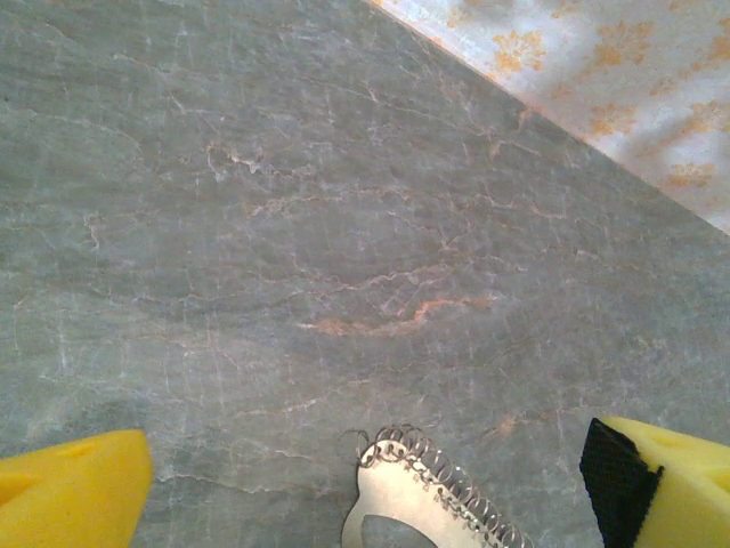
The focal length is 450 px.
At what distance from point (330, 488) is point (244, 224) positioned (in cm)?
17.6

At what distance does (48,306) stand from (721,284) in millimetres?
725

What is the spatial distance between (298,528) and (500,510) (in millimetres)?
156

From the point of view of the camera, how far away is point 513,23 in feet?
1.379

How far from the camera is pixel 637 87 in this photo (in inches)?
18.00

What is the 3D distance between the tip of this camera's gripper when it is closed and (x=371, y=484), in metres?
0.218

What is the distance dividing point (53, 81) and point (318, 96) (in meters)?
0.179

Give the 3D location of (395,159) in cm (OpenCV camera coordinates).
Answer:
(3.0, -9.7, 37.7)

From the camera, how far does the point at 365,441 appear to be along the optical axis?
11.58 inches

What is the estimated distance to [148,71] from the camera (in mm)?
297

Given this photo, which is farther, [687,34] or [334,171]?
[687,34]

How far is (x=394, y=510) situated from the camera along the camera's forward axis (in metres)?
0.290

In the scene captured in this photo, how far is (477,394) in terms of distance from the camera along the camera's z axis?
1.138ft

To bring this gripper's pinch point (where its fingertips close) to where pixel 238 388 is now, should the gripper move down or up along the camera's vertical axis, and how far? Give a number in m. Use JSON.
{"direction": "down", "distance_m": 0.033}

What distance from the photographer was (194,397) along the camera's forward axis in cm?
25.4

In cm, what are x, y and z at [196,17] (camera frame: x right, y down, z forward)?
(-11.9, -18.9, 32.7)

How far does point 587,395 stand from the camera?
405 mm

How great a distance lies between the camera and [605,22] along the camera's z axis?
40.5 centimetres

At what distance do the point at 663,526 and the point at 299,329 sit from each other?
0.791 feet

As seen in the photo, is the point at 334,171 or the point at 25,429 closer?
the point at 25,429

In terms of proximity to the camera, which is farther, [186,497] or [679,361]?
[679,361]

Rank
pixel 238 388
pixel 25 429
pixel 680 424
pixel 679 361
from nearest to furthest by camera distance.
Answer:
pixel 25 429 < pixel 238 388 < pixel 680 424 < pixel 679 361

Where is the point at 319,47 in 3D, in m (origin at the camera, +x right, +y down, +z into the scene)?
(-0.033, -0.191, 0.374)

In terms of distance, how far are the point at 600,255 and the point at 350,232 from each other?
0.979 feet

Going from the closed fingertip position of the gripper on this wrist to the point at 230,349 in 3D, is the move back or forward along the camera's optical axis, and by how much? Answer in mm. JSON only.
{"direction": "forward", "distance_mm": 177}

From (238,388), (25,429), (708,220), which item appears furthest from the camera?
(708,220)

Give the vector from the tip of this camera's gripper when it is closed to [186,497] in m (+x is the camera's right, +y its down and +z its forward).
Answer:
(-0.094, 0.084, 0.145)
